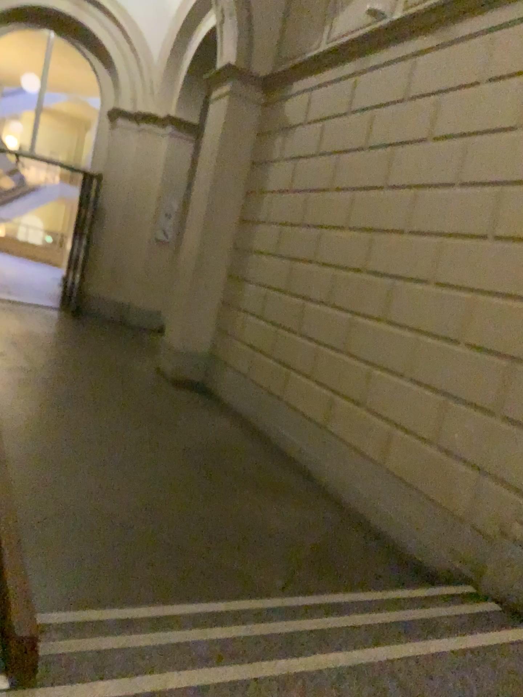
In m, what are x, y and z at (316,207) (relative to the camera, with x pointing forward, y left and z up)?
(4.52, -0.43, 1.04)

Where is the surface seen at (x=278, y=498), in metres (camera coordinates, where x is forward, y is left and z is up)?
(3.61, -0.11, -0.97)

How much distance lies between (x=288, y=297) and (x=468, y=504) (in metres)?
2.33

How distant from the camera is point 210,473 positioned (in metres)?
3.76

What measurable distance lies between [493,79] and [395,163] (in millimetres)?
791

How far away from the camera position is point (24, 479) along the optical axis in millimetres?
3059

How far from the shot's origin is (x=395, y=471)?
3.36 meters

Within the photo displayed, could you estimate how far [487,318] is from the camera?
290 cm

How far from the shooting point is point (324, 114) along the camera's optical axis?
4.59 metres

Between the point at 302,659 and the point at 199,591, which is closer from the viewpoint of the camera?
the point at 302,659

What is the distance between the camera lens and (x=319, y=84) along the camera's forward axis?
4.73m

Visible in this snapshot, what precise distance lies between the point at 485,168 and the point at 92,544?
104 inches

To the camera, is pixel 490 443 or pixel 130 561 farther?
pixel 490 443

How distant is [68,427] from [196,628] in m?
2.49

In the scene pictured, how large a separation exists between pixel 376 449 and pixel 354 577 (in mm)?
904

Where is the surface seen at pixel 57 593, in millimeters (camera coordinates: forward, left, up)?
(2152, 747, -929)

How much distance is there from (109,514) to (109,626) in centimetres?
113

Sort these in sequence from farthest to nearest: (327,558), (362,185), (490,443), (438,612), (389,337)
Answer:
(362,185) > (389,337) > (327,558) > (490,443) > (438,612)

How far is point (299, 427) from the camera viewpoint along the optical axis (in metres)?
4.29

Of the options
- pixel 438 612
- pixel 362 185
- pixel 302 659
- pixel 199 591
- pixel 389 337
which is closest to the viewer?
pixel 302 659

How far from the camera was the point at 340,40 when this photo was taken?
4.49m

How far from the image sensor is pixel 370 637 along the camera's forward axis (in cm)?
194
